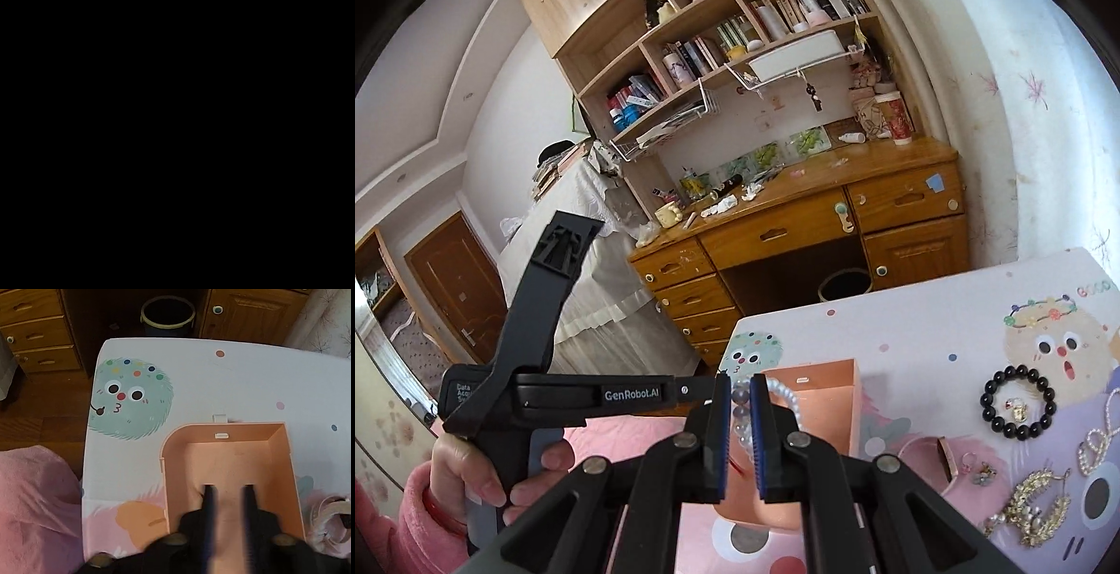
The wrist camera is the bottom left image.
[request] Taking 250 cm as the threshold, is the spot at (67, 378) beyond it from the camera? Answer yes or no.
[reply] No
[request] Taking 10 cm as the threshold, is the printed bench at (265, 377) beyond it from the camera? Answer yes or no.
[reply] Yes
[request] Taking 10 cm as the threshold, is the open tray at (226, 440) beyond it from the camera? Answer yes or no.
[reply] Yes
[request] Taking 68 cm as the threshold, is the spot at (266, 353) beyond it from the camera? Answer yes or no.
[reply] No
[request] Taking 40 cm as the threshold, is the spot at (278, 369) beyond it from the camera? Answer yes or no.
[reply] No
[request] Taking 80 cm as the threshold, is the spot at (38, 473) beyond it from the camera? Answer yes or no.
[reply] No
